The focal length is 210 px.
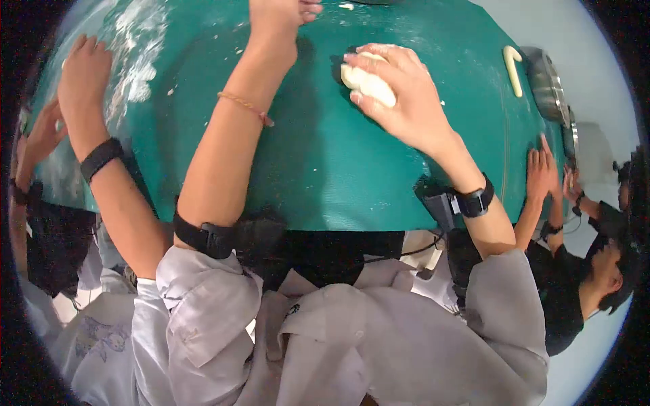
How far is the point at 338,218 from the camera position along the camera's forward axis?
261 mm

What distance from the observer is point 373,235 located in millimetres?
402

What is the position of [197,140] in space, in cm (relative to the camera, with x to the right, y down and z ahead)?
(-11.6, -5.2, 15.6)

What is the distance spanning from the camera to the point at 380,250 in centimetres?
40.3

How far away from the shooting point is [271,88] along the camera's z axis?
17.1cm

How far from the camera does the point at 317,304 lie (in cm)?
24.8

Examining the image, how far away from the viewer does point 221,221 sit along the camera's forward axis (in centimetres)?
17.7

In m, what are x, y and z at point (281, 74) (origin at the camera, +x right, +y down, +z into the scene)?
(-0.044, -0.120, 0.173)

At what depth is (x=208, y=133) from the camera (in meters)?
0.153

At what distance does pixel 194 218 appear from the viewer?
15.6cm

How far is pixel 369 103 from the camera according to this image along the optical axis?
201mm
